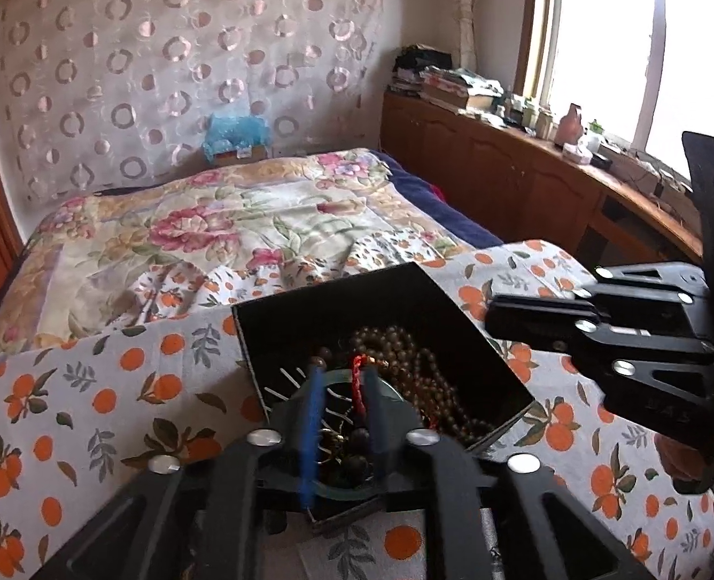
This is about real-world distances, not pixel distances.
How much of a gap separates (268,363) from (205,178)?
1.133 metres

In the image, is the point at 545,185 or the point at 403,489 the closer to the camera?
the point at 403,489

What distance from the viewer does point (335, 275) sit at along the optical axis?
70.6cm

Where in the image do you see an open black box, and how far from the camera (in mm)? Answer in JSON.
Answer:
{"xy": [332, 314], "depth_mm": 212}

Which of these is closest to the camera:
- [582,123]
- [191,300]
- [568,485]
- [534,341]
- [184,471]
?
[184,471]

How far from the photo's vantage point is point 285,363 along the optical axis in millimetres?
200

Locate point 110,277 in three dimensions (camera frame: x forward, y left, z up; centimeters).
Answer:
(66.5, 62.4, 3.4)

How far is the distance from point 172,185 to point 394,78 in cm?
158.8

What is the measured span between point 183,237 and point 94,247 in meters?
0.310

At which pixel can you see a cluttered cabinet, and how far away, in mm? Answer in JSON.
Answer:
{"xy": [503, 168], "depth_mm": 1344}

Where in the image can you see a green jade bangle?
(343, 495)

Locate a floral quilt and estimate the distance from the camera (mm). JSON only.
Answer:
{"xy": [237, 217], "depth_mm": 921}

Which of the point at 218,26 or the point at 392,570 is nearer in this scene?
the point at 392,570

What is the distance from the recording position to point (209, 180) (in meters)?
1.085

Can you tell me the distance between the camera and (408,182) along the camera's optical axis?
1220 millimetres

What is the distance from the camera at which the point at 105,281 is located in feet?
2.127

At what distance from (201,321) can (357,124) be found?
204.0 cm

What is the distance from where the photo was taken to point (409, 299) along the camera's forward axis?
0.231m

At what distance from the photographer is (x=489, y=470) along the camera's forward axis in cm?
7.1

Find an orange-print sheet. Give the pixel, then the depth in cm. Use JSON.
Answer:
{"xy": [102, 384], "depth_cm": 18.0}

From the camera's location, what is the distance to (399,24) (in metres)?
1.603

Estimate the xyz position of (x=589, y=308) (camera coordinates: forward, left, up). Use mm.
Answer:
(123, -106, -8)
